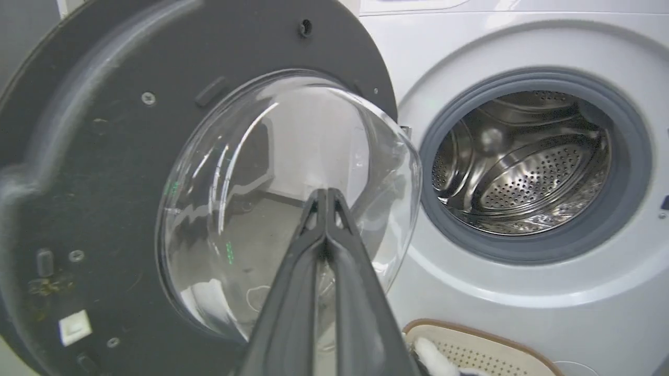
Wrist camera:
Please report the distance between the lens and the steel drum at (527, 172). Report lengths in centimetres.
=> 67.3 cm
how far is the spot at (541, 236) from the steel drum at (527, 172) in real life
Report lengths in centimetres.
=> 29.1 cm
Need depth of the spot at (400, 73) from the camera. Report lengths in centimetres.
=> 42.6 cm
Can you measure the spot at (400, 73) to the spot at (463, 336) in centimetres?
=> 53.7 cm
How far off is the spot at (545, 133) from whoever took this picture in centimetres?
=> 62.8 cm
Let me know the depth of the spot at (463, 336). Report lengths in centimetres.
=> 52.1 cm
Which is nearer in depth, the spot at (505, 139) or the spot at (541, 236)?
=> The spot at (541, 236)
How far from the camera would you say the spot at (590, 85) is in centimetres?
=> 34.1 cm
